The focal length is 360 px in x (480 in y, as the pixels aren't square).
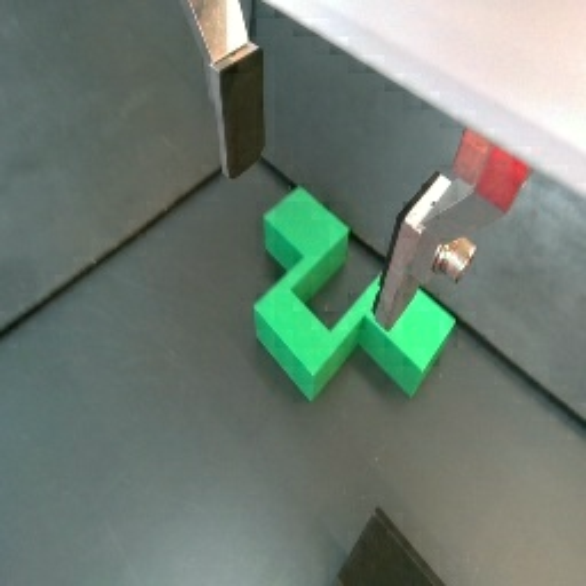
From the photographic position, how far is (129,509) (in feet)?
0.74

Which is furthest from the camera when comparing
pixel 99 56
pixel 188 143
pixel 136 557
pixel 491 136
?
pixel 188 143

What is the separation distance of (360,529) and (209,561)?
0.09 meters

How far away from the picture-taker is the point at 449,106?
0.07 m

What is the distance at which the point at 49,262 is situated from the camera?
0.981 ft

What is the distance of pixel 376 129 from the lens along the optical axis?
1.077 ft

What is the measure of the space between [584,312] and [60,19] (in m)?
0.44

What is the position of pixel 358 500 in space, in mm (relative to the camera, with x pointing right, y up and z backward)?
(46, -99, -230)

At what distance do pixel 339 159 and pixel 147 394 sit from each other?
9.19 inches

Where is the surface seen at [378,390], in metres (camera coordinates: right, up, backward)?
(0.069, -0.053, -0.267)

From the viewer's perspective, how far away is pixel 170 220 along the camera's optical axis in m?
0.35

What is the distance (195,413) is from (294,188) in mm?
203

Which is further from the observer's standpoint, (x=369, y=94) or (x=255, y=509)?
(x=369, y=94)

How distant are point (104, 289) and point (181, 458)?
143 mm

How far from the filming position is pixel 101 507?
227mm

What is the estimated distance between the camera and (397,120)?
1.047ft

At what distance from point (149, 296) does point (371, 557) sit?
227 millimetres

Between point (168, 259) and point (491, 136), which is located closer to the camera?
point (491, 136)

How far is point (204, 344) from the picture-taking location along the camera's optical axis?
286 mm

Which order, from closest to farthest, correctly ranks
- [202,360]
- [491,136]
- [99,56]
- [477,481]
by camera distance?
[491,136] → [477,481] → [202,360] → [99,56]

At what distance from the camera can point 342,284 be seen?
316 mm

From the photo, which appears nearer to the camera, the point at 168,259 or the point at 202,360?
the point at 202,360

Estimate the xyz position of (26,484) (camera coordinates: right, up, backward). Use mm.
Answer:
(-171, -93, -234)
